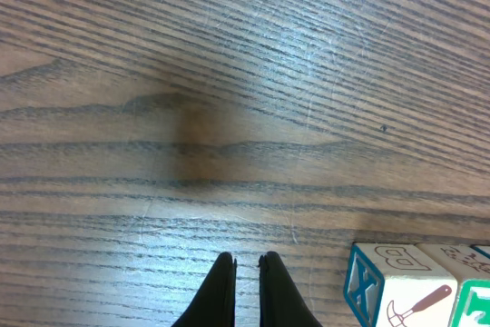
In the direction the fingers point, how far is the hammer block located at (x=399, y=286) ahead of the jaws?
0.9 cm
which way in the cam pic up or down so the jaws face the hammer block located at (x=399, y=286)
down
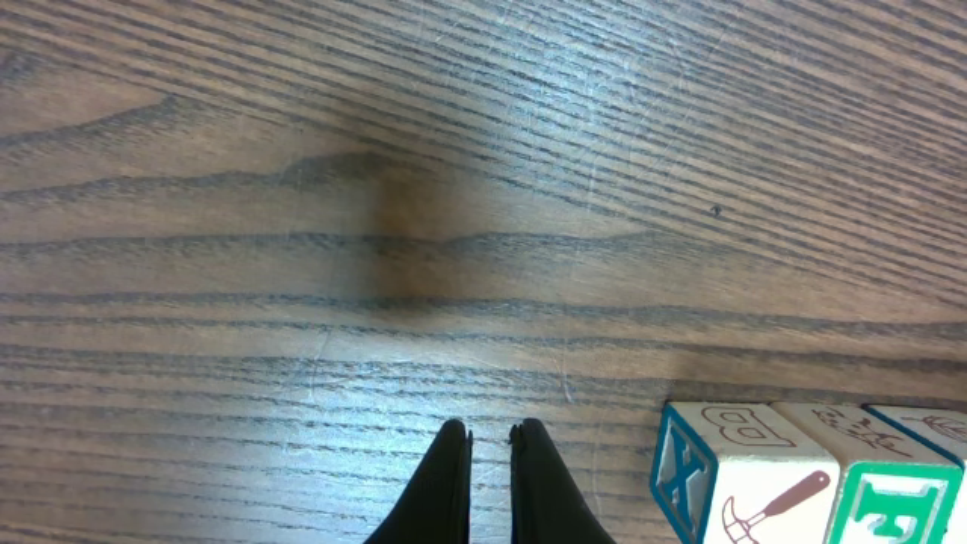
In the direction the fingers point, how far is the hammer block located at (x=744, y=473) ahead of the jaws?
0.9 cm
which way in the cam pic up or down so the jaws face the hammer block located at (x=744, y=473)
down
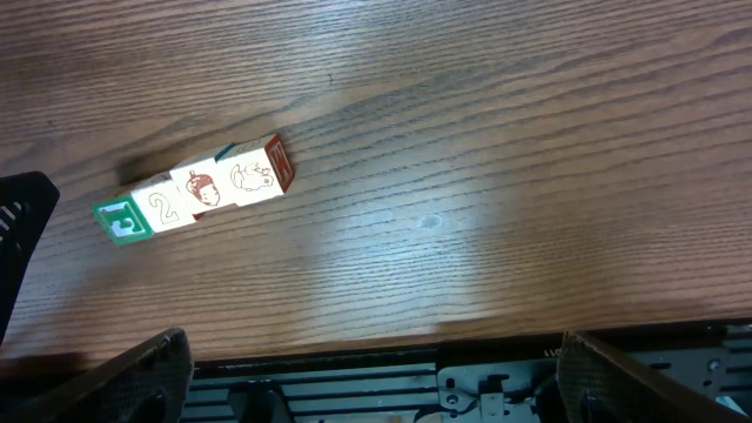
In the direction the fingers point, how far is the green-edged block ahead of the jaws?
13.8 cm
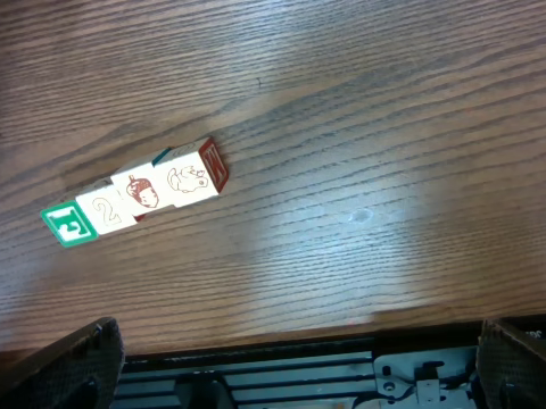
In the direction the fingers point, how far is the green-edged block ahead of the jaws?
14.1 cm
